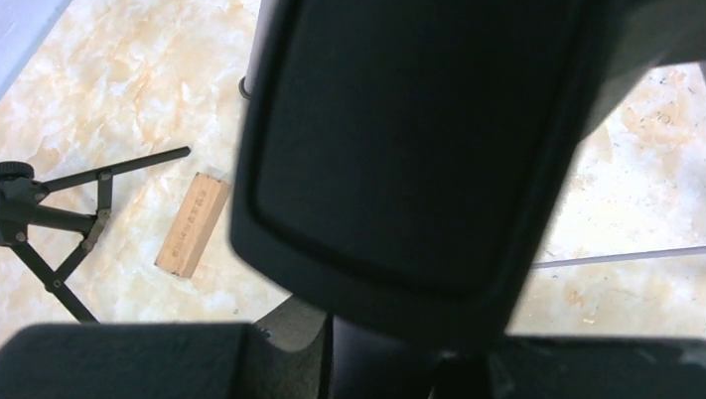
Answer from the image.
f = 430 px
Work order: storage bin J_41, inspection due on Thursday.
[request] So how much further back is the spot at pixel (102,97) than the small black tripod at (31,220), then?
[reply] 9.7cm
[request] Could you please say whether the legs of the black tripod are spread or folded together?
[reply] Spread apart
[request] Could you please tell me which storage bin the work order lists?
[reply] The work order lists storage bin J_41.
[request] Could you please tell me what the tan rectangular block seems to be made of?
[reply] Wood, by its look
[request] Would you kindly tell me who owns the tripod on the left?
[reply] I'm sorry, but the photo can't show who owns the tripod.
